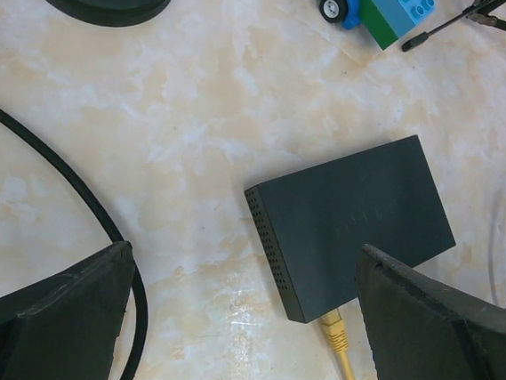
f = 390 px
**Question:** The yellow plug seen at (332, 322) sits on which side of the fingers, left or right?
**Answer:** Right

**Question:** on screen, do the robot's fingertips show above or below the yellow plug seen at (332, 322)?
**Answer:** Above

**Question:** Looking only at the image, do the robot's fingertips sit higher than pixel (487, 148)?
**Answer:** No

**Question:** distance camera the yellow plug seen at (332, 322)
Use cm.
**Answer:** 27.5 cm

